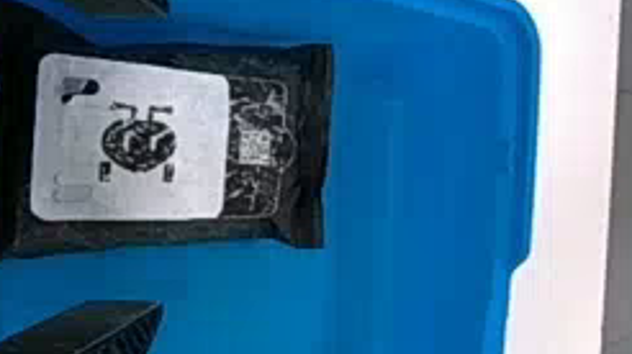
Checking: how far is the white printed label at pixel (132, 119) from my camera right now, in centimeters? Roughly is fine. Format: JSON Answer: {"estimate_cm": 20}
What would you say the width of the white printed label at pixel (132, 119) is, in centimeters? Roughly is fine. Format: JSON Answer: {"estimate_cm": 7}
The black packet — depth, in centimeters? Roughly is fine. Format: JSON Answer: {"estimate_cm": 20}
